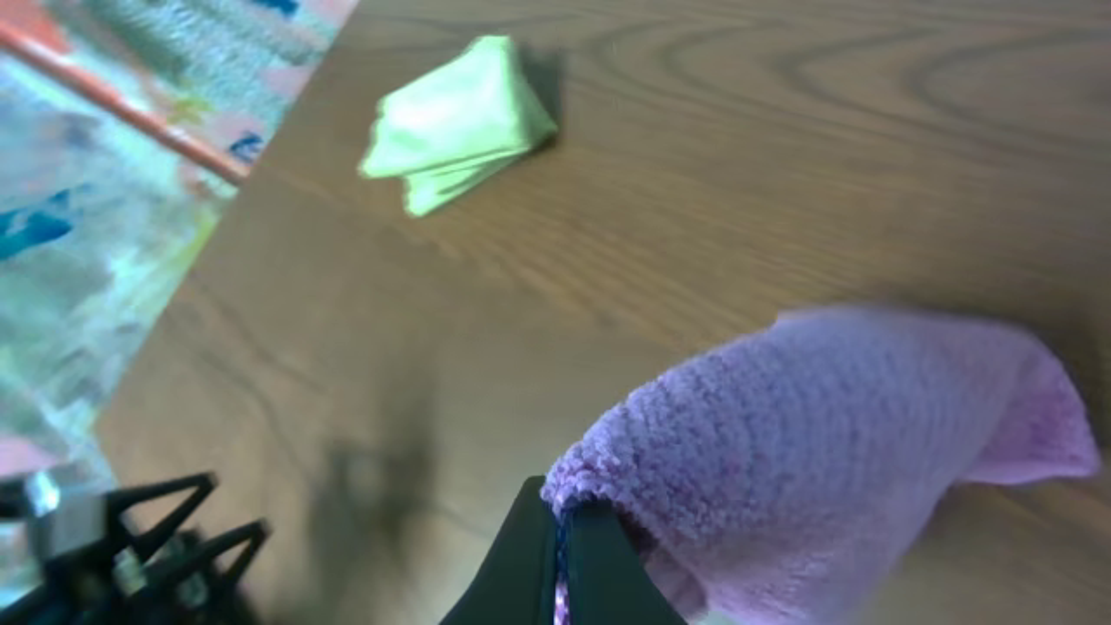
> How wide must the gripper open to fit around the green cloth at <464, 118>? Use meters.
0.173 meters
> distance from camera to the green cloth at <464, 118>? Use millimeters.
529 millimeters
